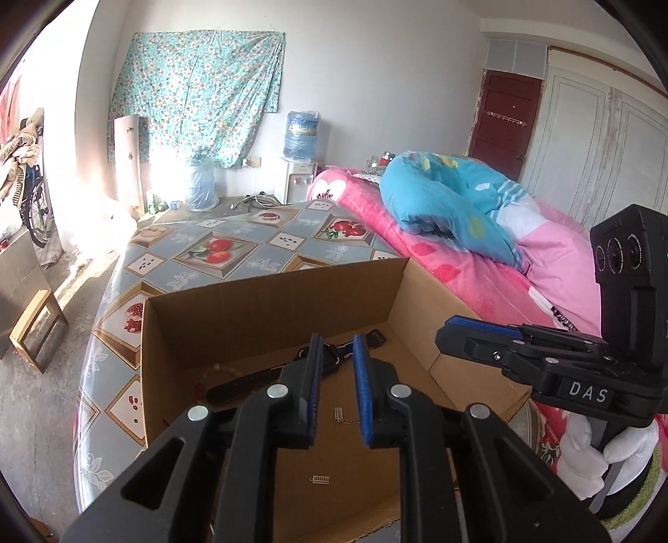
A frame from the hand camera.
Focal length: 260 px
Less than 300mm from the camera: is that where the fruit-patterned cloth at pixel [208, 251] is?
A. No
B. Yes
A.
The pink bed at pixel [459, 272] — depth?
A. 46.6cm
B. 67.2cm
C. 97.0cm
A.
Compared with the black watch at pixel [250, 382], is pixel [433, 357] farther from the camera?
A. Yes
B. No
A.
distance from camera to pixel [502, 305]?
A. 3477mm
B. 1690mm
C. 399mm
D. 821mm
C.
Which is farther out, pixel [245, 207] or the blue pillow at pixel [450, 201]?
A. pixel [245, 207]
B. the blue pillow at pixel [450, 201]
A.
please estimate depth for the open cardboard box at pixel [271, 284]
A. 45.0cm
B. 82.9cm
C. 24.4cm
C.
